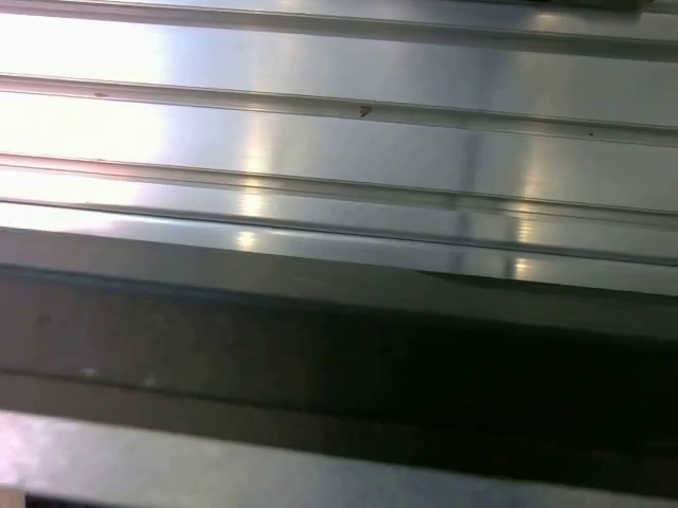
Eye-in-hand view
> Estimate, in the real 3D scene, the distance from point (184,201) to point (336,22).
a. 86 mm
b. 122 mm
b
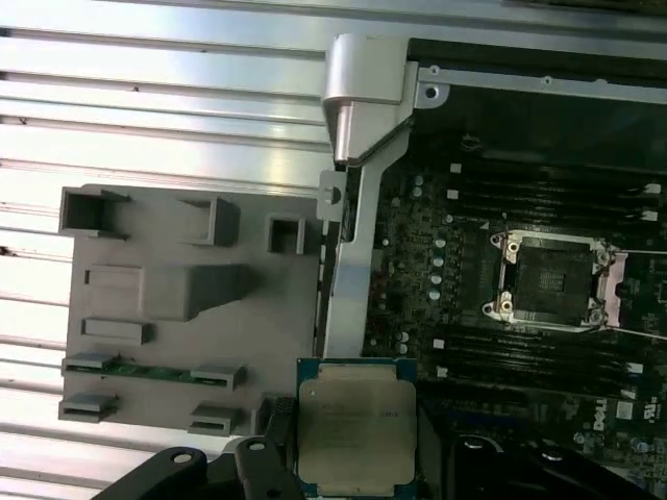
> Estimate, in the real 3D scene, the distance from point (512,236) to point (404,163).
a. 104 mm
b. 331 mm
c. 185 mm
a
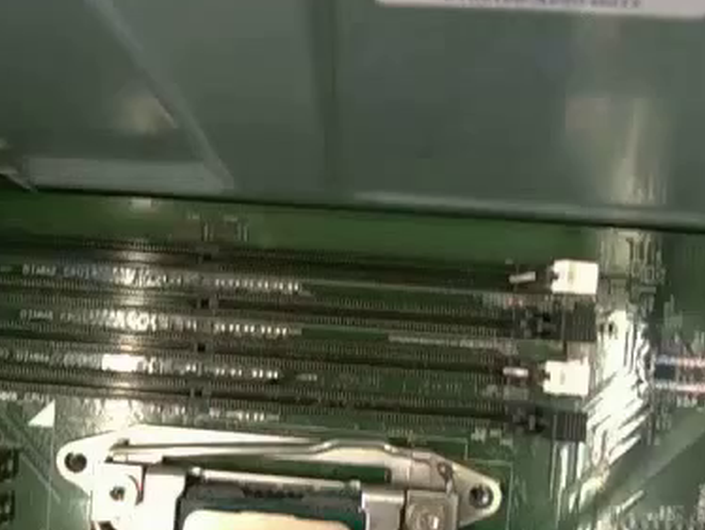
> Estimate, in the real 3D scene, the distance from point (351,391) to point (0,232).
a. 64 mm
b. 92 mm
b
